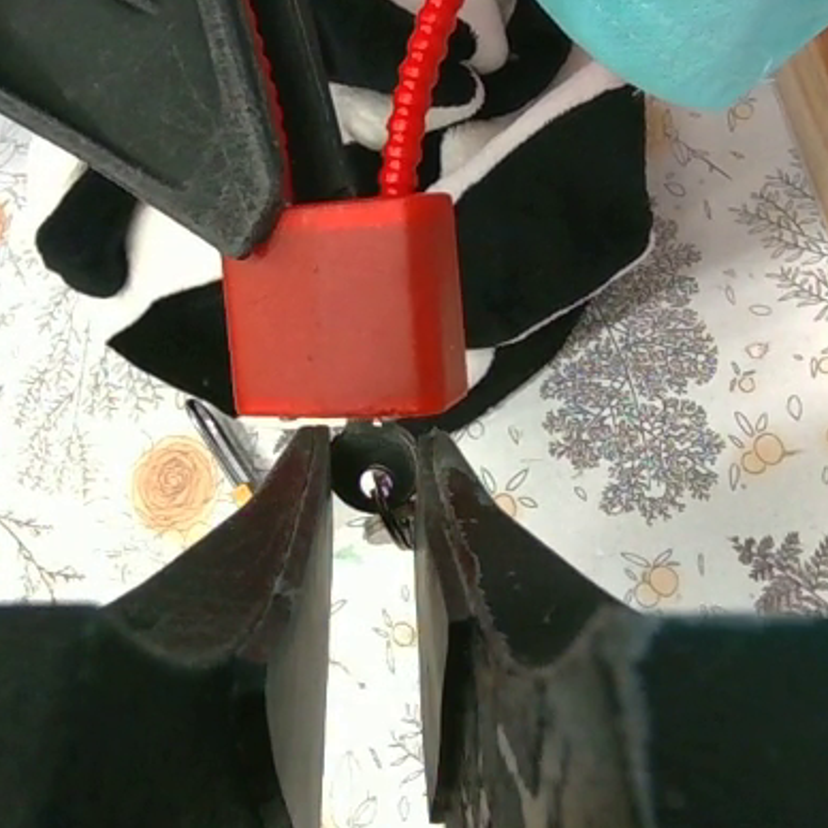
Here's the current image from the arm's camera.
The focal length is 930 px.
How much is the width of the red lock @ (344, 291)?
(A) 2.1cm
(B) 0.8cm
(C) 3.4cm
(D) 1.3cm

C

